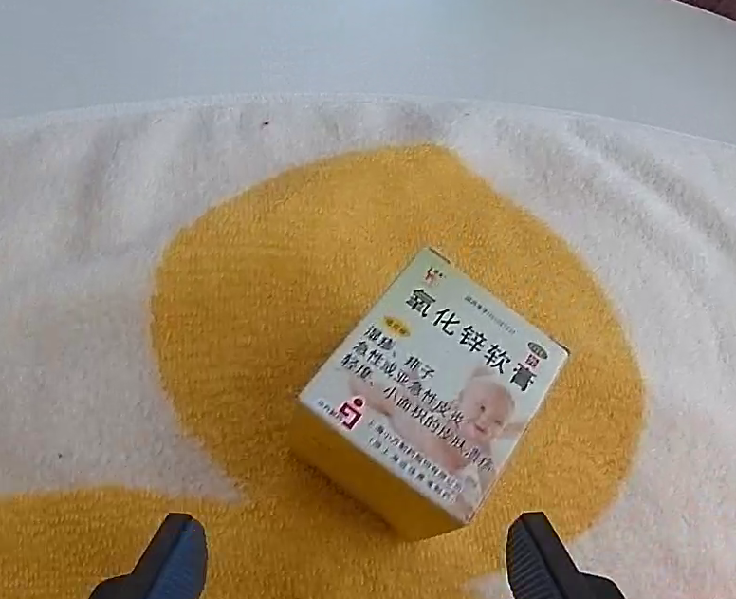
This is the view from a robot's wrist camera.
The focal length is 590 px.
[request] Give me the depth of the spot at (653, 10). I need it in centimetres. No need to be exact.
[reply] 32 cm
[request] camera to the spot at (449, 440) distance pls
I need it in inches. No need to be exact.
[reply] 5 in
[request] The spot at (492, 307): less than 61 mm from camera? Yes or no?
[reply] no
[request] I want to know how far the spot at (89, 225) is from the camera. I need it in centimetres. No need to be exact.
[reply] 17 cm
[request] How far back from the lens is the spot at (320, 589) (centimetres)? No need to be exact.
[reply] 14 cm
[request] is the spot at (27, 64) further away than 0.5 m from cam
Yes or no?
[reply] no
